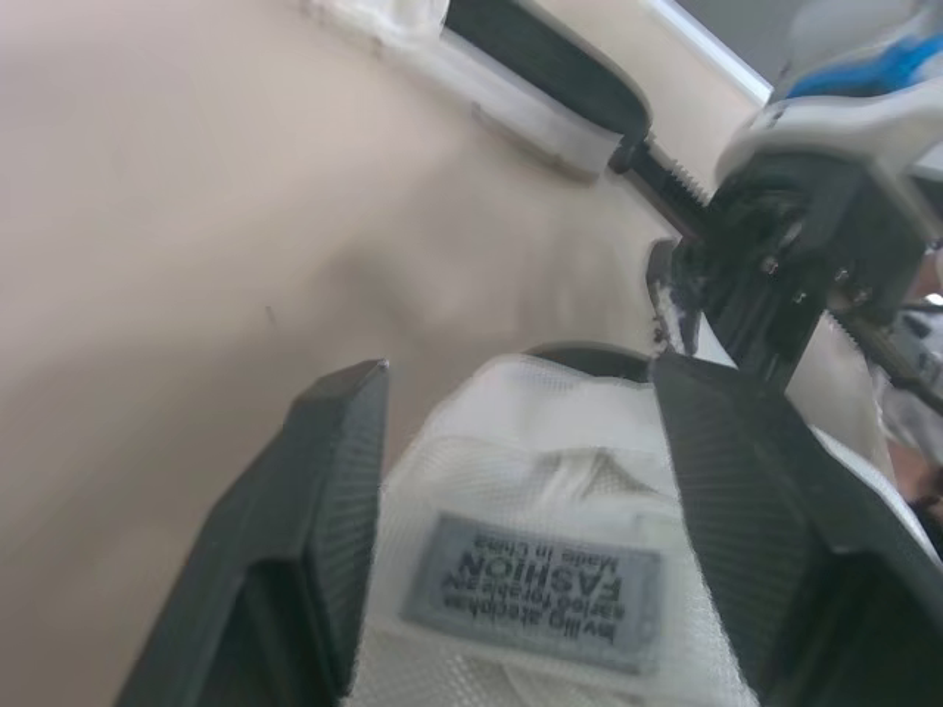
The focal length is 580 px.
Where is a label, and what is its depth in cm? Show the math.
Position in the image: (578, 603)
Opposite edges: (420, 568), (661, 616)
Span in pixels = sqrt((661 - 420)^2 + (616 - 568)^2) = 246 px
True span: about 3.6 cm
Distance from the camera = focal length * true span / span in pixels = 580 * 3.6 / 246 = 8.5 cm
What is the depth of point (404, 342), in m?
0.17
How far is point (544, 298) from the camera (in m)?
0.22
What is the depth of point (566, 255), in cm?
24.6
